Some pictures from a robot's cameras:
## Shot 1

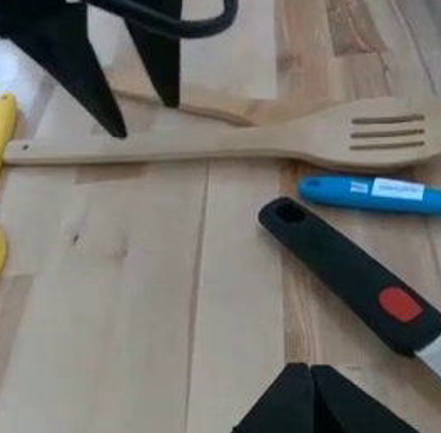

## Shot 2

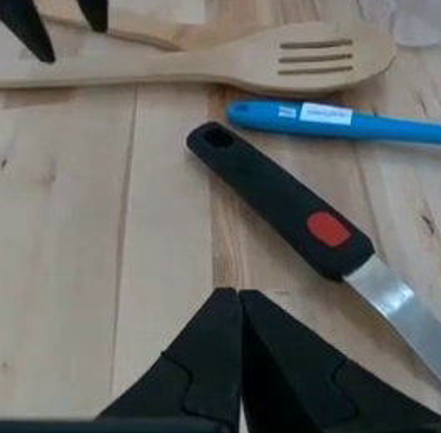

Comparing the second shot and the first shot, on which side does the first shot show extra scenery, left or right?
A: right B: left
B
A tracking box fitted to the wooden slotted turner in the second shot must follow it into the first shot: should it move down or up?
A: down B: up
A
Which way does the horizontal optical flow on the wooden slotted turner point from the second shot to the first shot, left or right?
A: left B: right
B
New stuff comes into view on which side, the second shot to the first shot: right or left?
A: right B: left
B
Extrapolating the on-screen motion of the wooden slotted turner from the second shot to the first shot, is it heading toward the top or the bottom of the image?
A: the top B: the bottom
B
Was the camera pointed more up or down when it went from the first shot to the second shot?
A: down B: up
A
